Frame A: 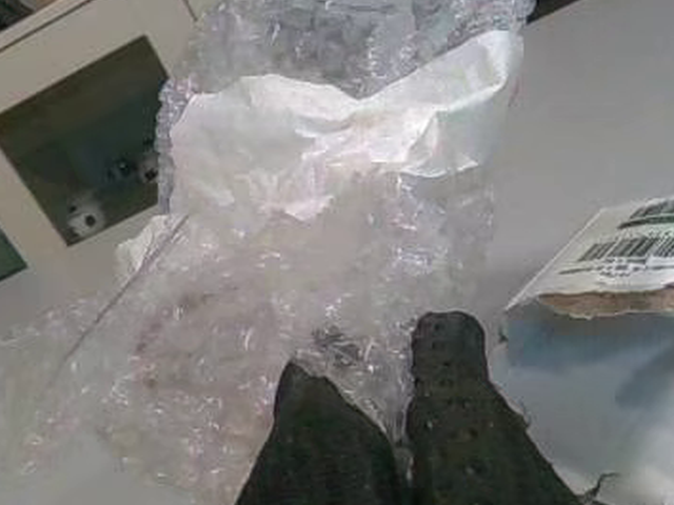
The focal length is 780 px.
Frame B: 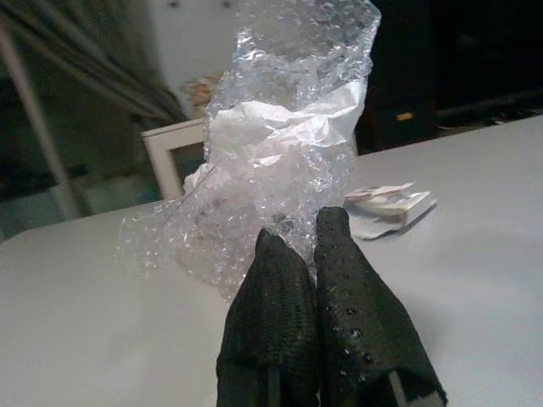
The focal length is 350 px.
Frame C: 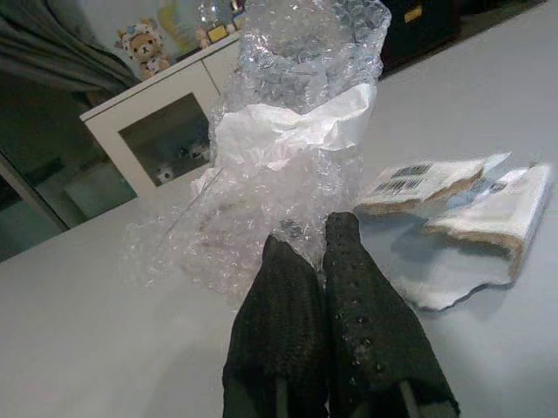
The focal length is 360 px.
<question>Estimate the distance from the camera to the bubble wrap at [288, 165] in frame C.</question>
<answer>11.7 cm</answer>
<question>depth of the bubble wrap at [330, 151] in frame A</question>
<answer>12.2 cm</answer>
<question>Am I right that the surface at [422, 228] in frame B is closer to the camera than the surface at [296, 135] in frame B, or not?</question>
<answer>No</answer>
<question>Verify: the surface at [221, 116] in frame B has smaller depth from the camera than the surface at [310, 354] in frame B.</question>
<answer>No</answer>
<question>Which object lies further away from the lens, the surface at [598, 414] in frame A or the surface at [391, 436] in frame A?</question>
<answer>The surface at [598, 414] in frame A</answer>
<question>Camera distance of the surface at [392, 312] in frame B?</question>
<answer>6.1 cm</answer>
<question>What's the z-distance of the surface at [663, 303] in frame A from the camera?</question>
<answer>18.9 cm</answer>
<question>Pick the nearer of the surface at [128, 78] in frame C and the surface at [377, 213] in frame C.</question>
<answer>The surface at [377, 213] in frame C</answer>
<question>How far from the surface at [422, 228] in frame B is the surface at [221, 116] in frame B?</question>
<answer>32.7 cm</answer>
